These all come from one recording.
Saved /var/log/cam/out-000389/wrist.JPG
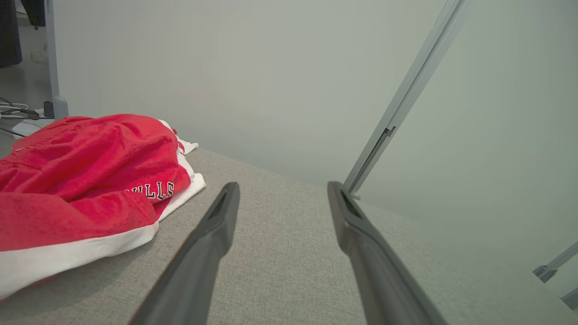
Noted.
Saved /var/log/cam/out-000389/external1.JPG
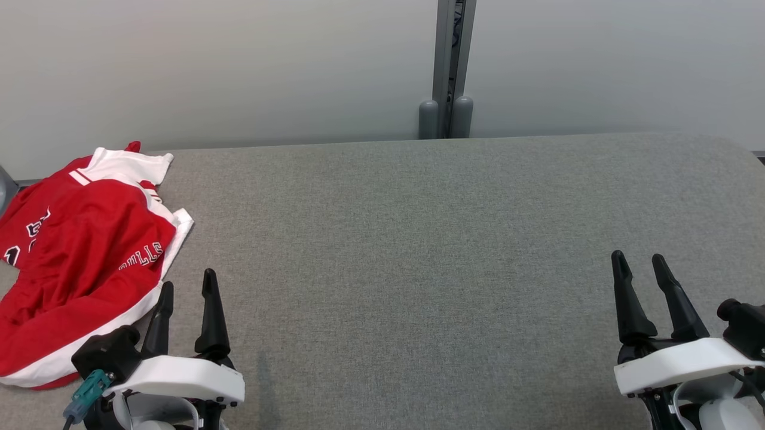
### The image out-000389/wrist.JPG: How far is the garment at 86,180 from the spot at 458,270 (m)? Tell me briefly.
About 0.541m, straight-line.

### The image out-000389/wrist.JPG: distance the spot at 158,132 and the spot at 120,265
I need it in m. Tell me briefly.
~0.154m

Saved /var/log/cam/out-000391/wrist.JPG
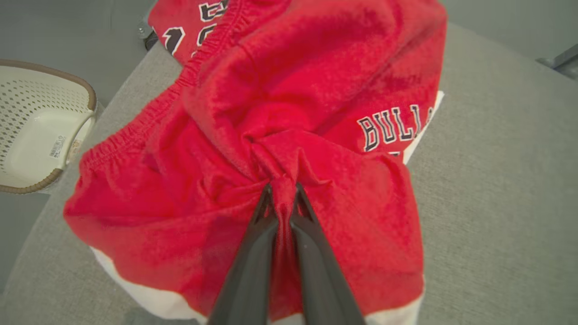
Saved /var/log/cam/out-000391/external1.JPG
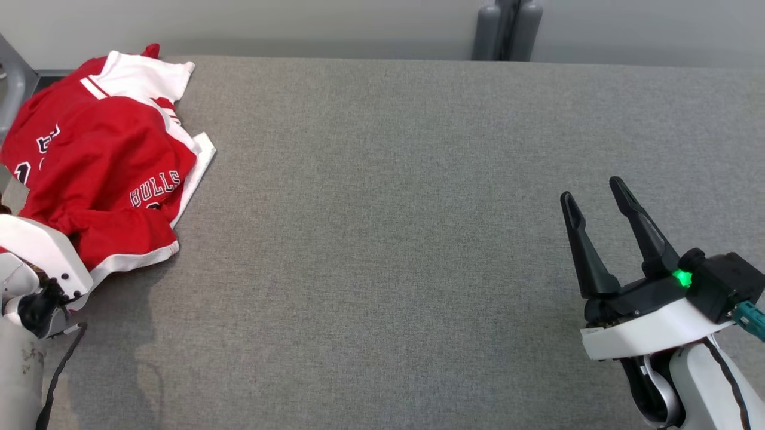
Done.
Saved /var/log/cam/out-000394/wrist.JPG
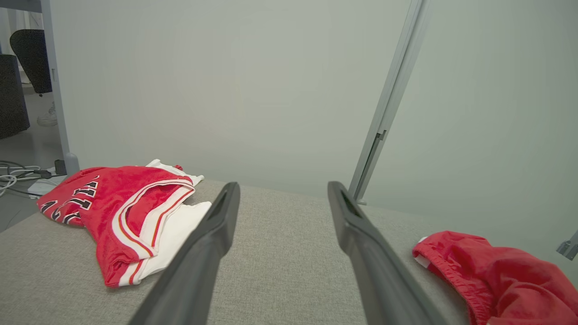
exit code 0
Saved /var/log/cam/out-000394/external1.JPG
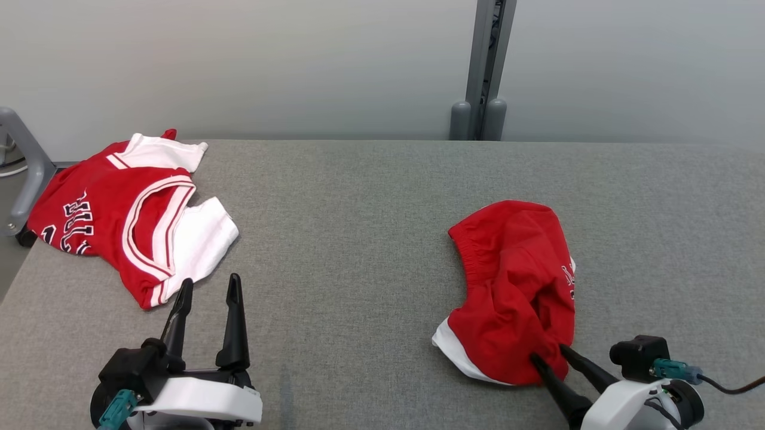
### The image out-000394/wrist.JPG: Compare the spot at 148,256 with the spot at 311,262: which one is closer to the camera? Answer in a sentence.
It's the spot at 148,256.

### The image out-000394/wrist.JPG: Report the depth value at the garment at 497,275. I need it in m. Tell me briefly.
Maybe 0.250m.

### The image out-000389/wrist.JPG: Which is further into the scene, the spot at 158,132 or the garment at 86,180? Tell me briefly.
The spot at 158,132.

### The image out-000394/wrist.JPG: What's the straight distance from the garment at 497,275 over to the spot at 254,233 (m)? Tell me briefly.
Approximately 0.307m.

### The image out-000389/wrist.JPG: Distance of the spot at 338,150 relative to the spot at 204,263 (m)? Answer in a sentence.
The distance is about 0.673m.

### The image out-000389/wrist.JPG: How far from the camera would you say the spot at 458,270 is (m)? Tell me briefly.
Around 0.375m.

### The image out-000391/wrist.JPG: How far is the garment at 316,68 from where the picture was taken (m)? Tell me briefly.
About 0.129m.

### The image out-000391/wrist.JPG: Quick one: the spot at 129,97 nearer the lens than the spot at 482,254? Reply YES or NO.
NO

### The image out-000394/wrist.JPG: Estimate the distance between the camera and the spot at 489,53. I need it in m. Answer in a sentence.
It's 0.616m away.

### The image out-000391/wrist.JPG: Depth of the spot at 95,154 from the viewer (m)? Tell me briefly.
Depth: 0.133m.

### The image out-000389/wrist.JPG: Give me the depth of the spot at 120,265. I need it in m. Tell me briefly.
0.194m.

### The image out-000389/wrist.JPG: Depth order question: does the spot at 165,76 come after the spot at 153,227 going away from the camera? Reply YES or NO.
YES

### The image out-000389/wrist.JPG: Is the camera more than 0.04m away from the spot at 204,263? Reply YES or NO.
YES

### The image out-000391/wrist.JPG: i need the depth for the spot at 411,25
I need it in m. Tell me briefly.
Estimated at 0.125m.

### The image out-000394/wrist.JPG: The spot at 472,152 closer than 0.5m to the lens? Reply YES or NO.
NO

